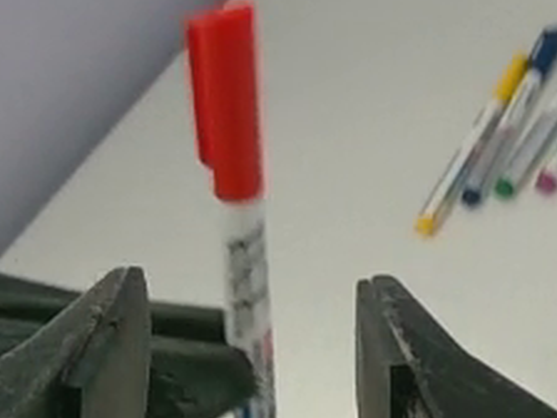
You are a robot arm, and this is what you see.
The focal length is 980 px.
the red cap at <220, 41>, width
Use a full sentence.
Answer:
The span of the red cap at <220, 41> from edge to edge is 1.3 centimetres.
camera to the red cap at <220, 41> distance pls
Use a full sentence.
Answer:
The camera sees the red cap at <220, 41> at a depth of 19.4 centimetres.
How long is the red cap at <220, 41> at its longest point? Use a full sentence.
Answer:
Along its longest axis, the red cap at <220, 41> measures 4.1 centimetres.
